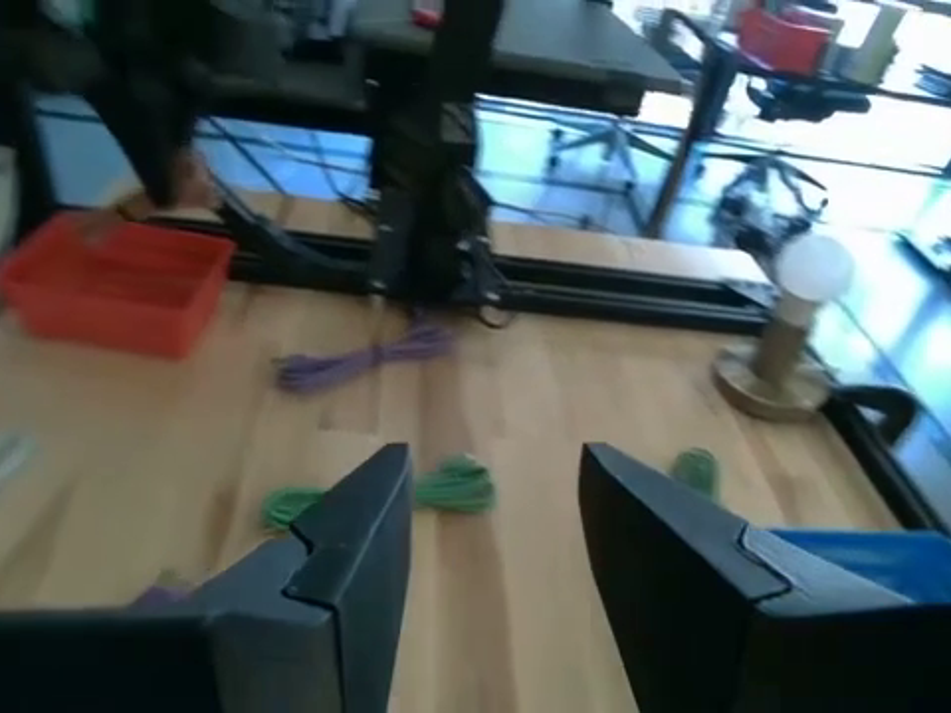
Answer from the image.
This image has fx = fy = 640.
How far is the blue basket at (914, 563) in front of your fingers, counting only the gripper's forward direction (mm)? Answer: Approx. 241 mm.
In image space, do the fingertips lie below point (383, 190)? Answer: Yes.
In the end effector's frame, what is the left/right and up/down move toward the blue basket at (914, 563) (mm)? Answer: Right by 291 mm, then down by 212 mm.
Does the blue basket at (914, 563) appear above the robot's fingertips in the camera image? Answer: No.
